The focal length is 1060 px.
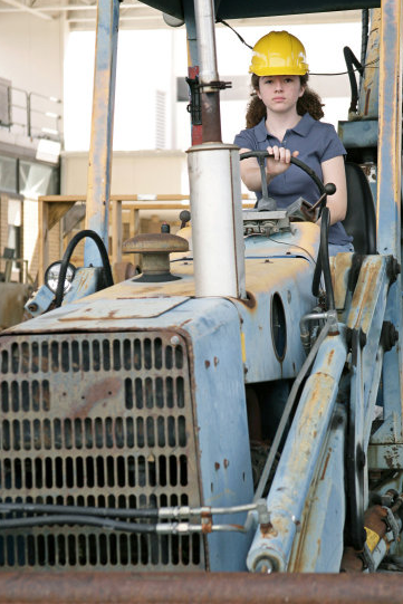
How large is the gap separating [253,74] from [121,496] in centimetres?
240

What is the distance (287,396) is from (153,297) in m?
0.62

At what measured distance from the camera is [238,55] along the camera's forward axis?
33153 millimetres

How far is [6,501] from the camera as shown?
2.49m

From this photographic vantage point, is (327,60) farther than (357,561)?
Yes

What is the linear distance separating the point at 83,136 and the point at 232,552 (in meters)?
34.0

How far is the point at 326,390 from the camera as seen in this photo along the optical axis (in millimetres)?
2802

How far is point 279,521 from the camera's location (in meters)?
2.36

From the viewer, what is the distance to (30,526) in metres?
2.41

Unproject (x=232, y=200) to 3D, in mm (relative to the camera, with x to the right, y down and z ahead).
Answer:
(80, -260, 2727)

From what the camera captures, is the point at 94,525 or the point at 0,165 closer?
the point at 94,525

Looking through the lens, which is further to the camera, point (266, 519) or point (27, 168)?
point (27, 168)

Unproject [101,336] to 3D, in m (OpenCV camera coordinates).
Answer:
(-0.23, 0.08, 2.44)

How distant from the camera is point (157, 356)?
242 cm

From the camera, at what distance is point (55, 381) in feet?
7.99

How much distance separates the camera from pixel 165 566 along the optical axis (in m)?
2.39

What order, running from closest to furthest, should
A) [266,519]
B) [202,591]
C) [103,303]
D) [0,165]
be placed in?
[202,591] < [266,519] < [103,303] < [0,165]

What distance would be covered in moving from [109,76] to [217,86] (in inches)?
44.5

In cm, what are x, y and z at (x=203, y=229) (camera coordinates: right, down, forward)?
(1, -19, 274)

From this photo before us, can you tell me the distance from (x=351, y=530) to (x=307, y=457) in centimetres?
52

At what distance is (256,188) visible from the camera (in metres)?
4.17

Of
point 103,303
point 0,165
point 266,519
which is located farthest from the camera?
point 0,165

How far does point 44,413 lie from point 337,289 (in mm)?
1334
